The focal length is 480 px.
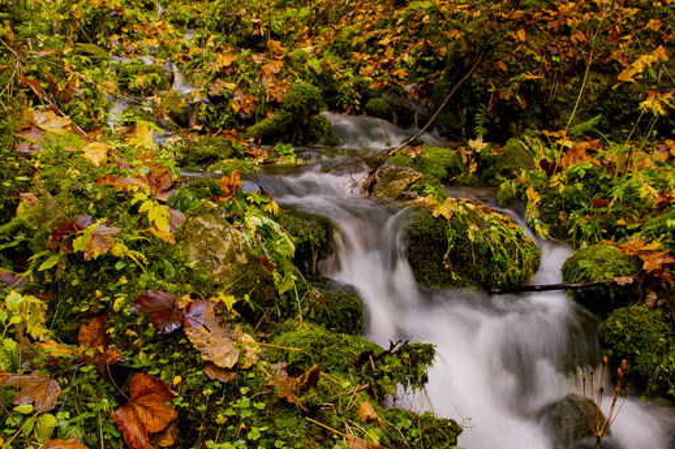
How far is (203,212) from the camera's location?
2898 mm

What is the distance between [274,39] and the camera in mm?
10998

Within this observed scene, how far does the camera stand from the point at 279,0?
14255 mm

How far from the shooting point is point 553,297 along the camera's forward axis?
13.8 ft

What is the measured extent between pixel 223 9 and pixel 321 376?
11526 mm

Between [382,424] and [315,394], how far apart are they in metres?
0.33

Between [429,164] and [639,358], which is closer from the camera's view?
[639,358]

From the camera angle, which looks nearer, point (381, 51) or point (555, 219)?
point (555, 219)

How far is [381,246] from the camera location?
14.8ft

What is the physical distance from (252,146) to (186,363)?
4825mm

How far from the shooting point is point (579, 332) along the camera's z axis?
12.7 feet

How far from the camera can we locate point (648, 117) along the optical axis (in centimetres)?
593

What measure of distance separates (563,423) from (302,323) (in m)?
1.97

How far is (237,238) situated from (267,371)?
928 millimetres

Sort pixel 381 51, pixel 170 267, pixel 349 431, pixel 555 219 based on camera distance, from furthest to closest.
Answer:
pixel 381 51 → pixel 555 219 → pixel 170 267 → pixel 349 431

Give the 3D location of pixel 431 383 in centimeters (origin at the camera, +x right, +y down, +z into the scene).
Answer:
(65, 110, 326)

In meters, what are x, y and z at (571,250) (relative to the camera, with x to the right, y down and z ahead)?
(2.29, 0.26, 4.68)

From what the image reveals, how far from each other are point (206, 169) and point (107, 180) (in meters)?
2.47

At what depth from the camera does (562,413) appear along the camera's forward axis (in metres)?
3.26

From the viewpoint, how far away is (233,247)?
112 inches

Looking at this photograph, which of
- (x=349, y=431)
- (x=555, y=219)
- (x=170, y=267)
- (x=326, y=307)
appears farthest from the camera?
(x=555, y=219)

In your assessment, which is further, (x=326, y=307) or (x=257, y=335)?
(x=326, y=307)

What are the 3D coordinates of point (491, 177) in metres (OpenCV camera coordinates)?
(1.91, -0.57, 5.99)
